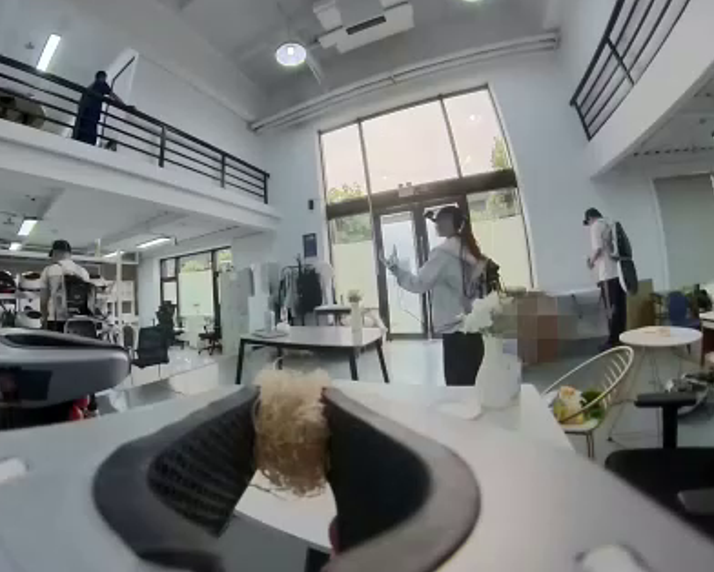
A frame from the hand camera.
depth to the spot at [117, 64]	241.7 cm
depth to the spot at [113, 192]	230.1 cm
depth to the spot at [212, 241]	532.8 cm
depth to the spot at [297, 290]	483.1 cm
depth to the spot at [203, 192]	350.0 cm
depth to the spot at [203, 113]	376.6 cm
